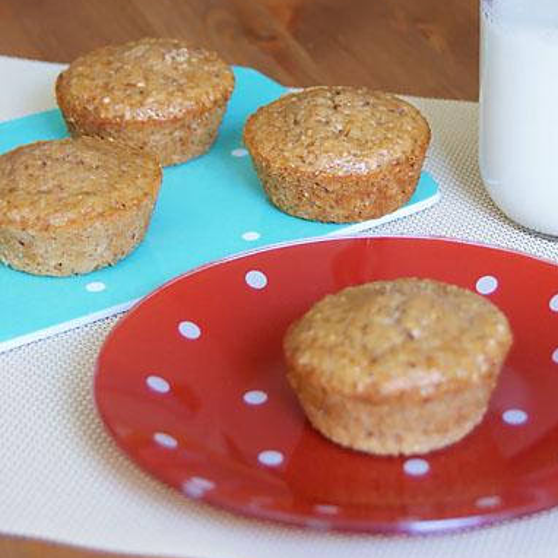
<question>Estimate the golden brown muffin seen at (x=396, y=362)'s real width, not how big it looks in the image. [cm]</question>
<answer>Approximately 7.1 cm</answer>
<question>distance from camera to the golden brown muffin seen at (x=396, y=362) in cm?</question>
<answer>Approximately 76.6 cm</answer>
